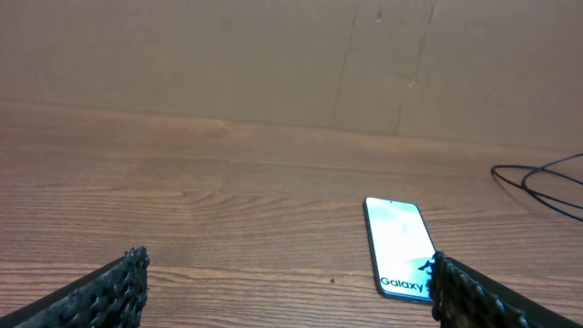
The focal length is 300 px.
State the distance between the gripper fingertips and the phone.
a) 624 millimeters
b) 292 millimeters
b) 292 millimeters
